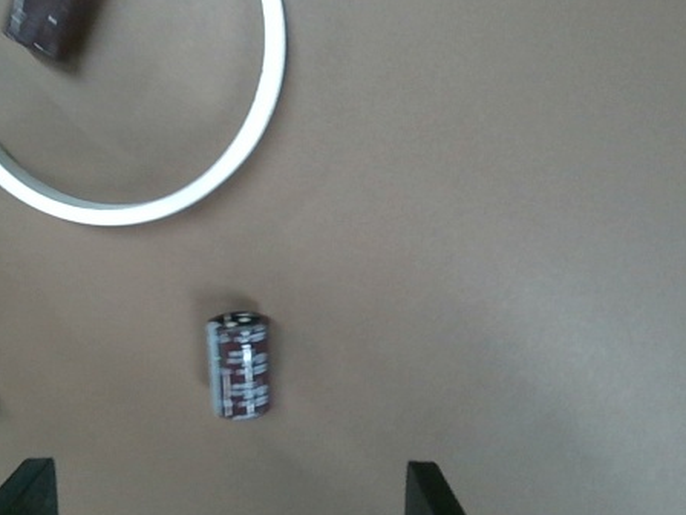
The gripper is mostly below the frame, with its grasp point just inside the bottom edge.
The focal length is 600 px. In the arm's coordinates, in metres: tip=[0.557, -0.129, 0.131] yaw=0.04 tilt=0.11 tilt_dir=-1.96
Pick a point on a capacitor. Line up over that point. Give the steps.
Capacitor: at (238, 337)
Going straight down, the gripper lands at: (258, 350)
Error right in the image ≈ -0.010 m
Error up in the image ≈ 0.007 m
Image right, in the arm's axes = (cos(yaw), sin(yaw)) = (cos(0.04), sin(0.04)) = (0.999, 0.040)
Image up, in the arm's axes = (-sin(yaw), cos(yaw)) = (-0.040, 0.999)
Move = error right × image right + error up × image up = -0.010 × (0.999, 0.040) + 0.007 × (-0.040, 0.999) = (-0.010, 0.007) m
Goal = tip + move = (0.557, -0.129) + (-0.010, 0.007) = (0.547, -0.122) m
Length of the move = √((-0.010)² + 0.007²) = 0.012 m
Lined up before moving (within 0.02 m)? 0.012 < 0.02, so yes
